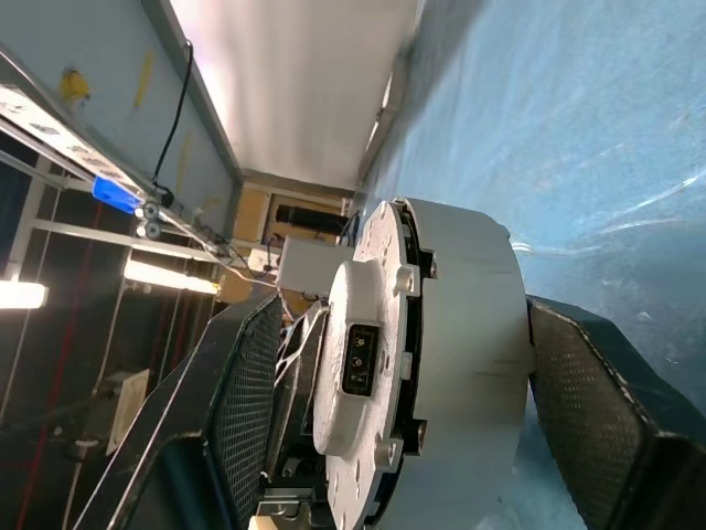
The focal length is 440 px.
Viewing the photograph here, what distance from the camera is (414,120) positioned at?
607 mm

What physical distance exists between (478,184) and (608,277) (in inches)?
6.39

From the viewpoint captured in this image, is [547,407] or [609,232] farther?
[609,232]

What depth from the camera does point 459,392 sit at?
0.278ft

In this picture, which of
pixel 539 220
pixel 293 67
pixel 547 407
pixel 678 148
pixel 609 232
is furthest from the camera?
pixel 293 67

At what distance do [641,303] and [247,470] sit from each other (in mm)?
123

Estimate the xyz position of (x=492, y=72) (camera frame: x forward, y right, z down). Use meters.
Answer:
(0.312, 0.106, -0.141)

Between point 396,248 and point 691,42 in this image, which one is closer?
point 396,248

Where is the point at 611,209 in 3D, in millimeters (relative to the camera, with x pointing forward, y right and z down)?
(154, 95, -20)

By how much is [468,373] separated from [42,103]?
0.513 metres

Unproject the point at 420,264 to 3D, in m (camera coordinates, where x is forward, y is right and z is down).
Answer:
(0.097, 0.017, 0.000)

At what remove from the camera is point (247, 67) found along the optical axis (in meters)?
0.835

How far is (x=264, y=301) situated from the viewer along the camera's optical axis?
93 mm

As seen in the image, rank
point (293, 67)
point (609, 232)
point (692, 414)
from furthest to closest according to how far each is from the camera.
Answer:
point (293, 67)
point (609, 232)
point (692, 414)

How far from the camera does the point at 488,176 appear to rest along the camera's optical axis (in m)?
0.283

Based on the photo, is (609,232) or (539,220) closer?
(609,232)

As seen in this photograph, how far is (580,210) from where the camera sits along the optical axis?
6.79 inches

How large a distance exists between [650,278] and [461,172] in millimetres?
227

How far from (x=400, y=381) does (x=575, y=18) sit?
0.210 metres

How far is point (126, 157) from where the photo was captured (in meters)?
0.639

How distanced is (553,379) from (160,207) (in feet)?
2.571

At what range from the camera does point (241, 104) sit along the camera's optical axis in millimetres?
928

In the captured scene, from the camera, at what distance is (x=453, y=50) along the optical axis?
44.3 cm
